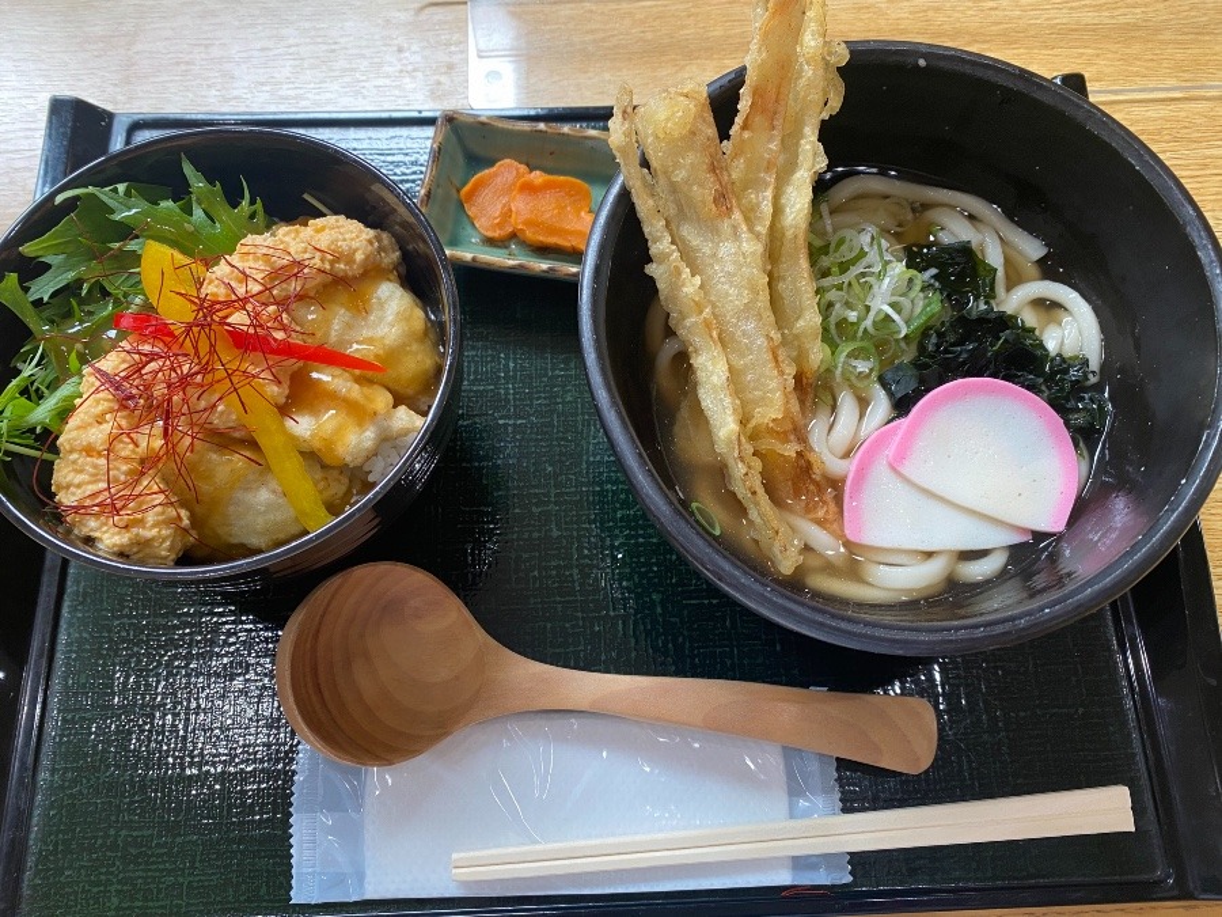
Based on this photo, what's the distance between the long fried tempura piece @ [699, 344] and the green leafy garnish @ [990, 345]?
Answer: 102 mm
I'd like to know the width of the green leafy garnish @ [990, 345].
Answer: 47 mm
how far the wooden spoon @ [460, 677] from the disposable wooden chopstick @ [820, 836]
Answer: 117 mm
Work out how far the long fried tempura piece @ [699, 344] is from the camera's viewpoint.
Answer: 302 mm
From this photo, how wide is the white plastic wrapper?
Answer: 55 mm
